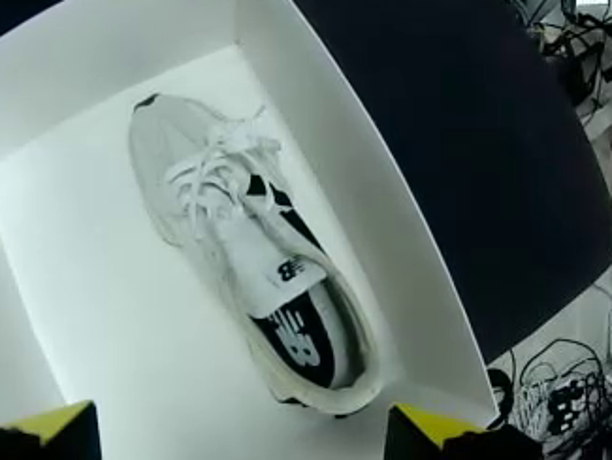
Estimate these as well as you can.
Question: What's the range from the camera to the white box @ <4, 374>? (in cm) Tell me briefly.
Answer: Roughly 22.0 cm from the viewpoint.

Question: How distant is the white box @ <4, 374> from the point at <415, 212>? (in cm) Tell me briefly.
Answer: ~30.9 cm

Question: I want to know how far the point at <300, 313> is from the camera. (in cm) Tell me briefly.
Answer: The camera is 29.9 cm from the point at <300, 313>.

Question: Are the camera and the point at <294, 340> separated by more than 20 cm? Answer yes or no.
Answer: yes

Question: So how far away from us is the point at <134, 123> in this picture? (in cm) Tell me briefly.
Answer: About 29.6 cm from the camera.

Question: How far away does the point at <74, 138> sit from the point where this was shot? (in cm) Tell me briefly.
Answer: It's about 33.2 cm away.

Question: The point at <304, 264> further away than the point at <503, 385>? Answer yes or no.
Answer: no

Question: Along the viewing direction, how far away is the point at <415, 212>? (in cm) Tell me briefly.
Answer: I'd estimate 22.1 cm.

